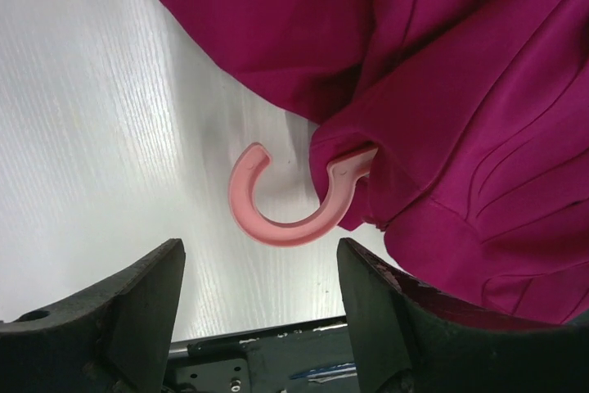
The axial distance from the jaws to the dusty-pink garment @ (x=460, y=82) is 58 mm.
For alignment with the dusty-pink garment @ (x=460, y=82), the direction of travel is right.
